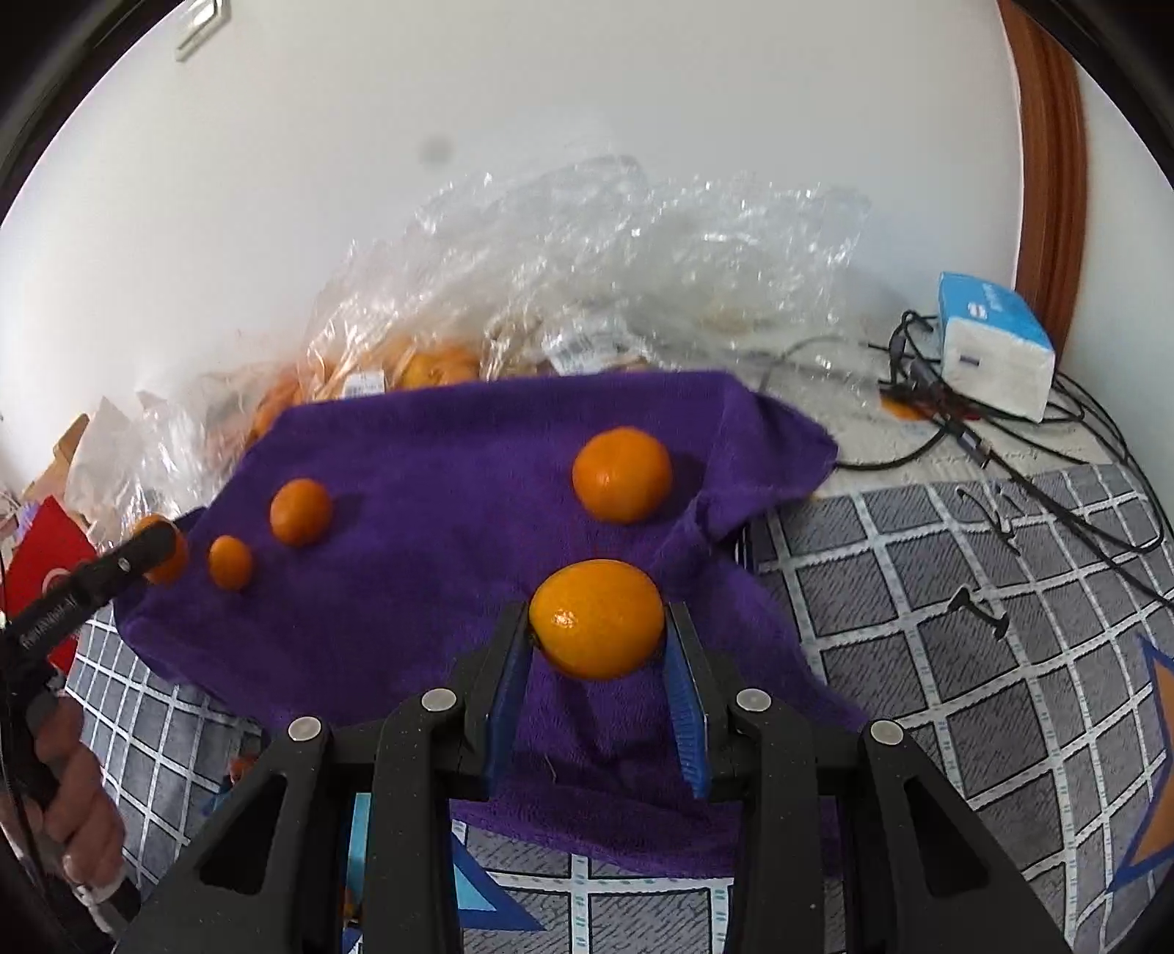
Prompt: If the lens is focused on the mandarin located at x=622, y=474, should I tell the photographer to turn the focus farther or nearer to sharpen the orange located at x=596, y=617?
[A] farther
[B] nearer
Response: [B]

Prompt: If you moved straight from the lens to each object at the same pace, which trip, to the orange located at x=596, y=617 or the mandarin located at x=622, y=474, would be slower?
[A] the orange
[B] the mandarin
Response: [B]

